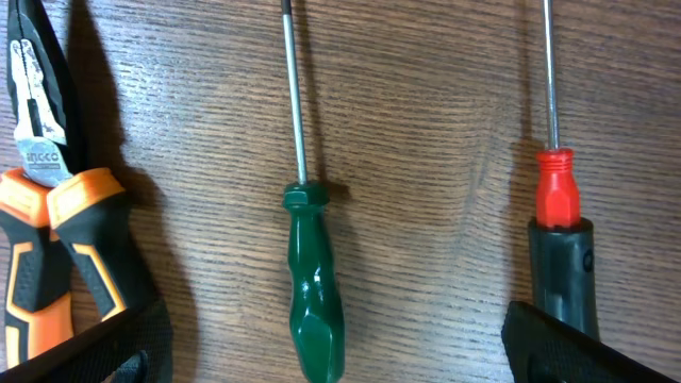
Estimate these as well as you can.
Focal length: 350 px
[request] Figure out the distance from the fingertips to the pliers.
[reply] That's about 9.2 cm.
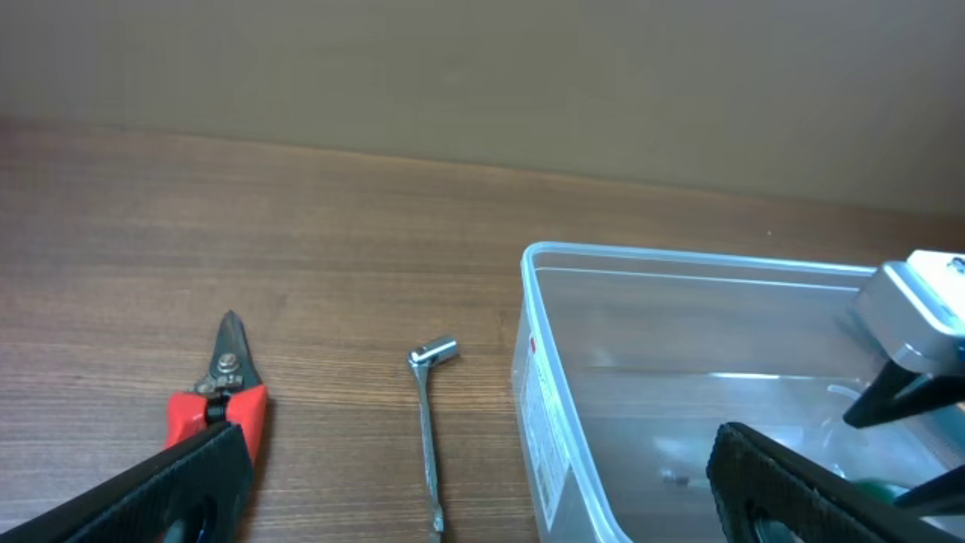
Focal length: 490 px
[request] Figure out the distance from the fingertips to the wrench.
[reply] That's about 23.4 cm.
